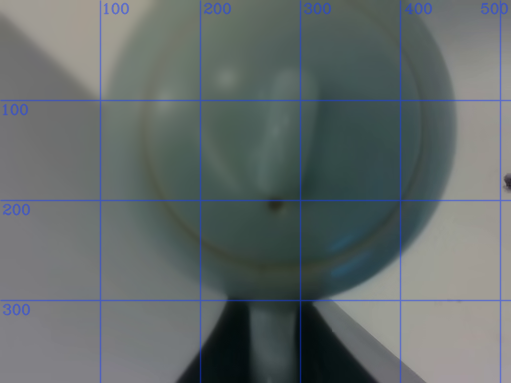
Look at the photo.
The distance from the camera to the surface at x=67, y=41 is 11.1 inches.
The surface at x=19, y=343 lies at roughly 15.1 inches from the camera.
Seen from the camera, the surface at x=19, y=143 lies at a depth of 15.1 inches.
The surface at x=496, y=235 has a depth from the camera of 9.6 inches.
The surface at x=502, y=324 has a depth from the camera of 12.5 inches.
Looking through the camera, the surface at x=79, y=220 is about 15.6 inches away.
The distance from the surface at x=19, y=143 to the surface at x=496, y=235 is 13.4 inches.
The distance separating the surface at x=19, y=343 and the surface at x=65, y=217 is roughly 4.1 inches.
